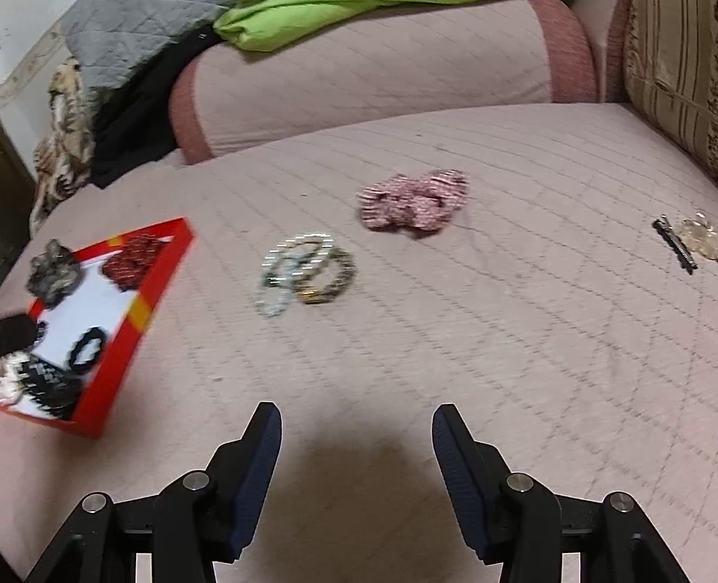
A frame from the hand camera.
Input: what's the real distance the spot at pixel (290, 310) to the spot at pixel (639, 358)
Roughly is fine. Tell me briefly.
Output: Looks like 252 mm.
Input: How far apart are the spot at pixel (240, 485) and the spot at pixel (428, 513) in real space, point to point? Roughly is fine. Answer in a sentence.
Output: They're about 118 mm apart.
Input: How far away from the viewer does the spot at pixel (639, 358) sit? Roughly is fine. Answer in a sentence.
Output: I'd estimate 171 mm.
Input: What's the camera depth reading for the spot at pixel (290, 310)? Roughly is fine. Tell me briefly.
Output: About 279 mm from the camera.
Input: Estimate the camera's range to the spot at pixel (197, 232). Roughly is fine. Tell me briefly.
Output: Depth: 404 mm.
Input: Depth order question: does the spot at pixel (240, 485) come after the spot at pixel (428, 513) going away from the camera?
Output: no
